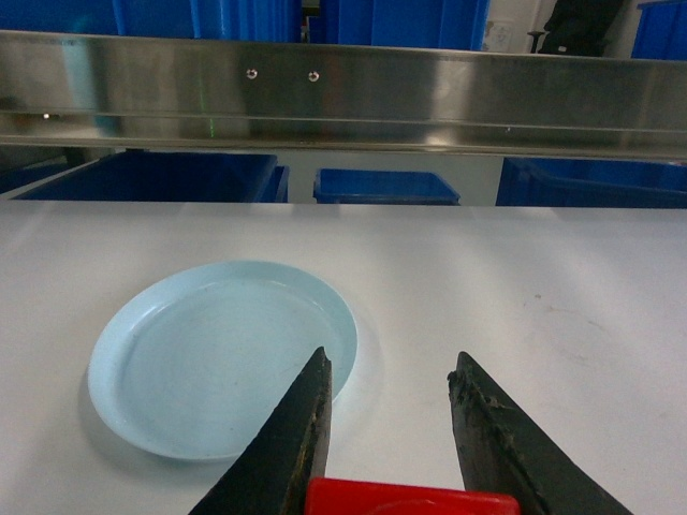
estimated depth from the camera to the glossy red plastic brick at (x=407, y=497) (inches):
2.4
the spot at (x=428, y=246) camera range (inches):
18.5
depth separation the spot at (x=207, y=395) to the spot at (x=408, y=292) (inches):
4.5
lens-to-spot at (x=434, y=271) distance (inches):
17.0
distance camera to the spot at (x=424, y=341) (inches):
13.6
